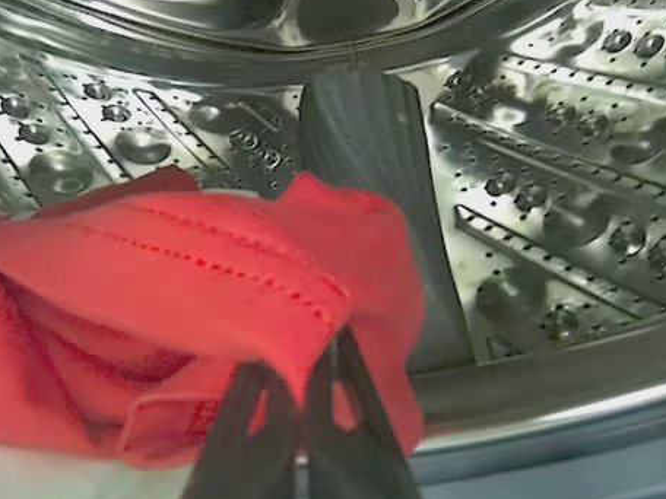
<question>need distance the surface at [297, 9] to the surface at [269, 18]
Measure in cm. Reply in plain English.</question>
<answer>Around 1.5 centimeters.</answer>
<question>What's the range from the camera to the surface at [269, 18]? Measure in cm. Reply in plain English.</question>
<answer>About 36.8 centimeters from the camera.</answer>
<question>how far away is the surface at [297, 9] from the camera in this shot
Measure in cm. Reply in plain English.</question>
<answer>I'd say 36.6 centimeters.</answer>
<question>How far does the surface at [208, 34] sit from the surface at [212, 8]? Measure in cm. Reply in plain English.</question>
<answer>1.4 centimeters</answer>
<question>Estimate how far from the lens the surface at [208, 34] is. Measure in cm. Reply in plain English.</question>
<answer>Depth: 36.4 centimeters.</answer>
<question>Could you estimate how far the surface at [212, 8] is from the camera? Measure in cm. Reply in plain English.</question>
<answer>Close to 36.0 centimeters.</answer>
